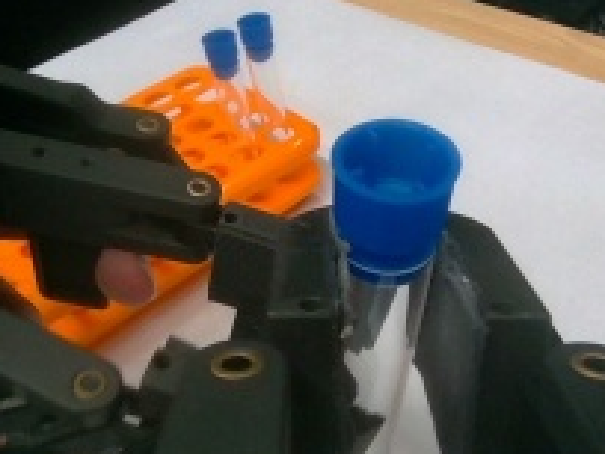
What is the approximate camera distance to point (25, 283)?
29.4cm

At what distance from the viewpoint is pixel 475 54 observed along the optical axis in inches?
19.00

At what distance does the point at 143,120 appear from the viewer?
158mm

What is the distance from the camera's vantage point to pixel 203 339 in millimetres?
316

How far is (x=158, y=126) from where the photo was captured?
0.158 meters

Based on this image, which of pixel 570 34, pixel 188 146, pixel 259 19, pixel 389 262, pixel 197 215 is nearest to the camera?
pixel 389 262

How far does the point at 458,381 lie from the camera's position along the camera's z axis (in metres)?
0.077

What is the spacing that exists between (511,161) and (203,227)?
28.5 cm

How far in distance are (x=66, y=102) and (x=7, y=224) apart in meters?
0.032

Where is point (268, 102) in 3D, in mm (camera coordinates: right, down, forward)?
(-17, -65, 337)

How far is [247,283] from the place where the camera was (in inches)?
5.24

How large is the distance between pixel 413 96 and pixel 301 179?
136 mm

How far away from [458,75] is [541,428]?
0.426m

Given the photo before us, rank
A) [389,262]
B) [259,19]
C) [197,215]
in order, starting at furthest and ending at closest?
1. [259,19]
2. [197,215]
3. [389,262]

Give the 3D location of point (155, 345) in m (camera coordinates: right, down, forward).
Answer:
(-0.072, 0.058, 0.317)

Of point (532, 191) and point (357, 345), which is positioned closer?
point (357, 345)

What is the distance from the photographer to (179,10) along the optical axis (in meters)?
0.614

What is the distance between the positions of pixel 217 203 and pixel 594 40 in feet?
1.564

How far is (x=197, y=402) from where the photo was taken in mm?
61

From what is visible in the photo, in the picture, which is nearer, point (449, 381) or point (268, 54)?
point (449, 381)

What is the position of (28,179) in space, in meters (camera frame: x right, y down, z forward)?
(-0.056, -0.010, 0.134)

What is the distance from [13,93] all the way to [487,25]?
48.2cm

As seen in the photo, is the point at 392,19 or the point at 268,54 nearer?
the point at 268,54
